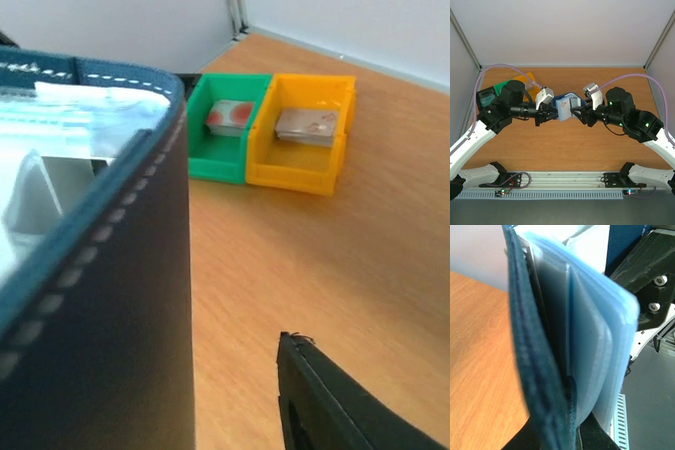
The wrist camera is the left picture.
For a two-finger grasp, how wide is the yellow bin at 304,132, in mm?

123 millimeters

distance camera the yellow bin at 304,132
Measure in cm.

59.4 centimeters

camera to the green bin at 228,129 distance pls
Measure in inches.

25.4 inches

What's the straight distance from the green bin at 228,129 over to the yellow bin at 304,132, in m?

0.123 meters

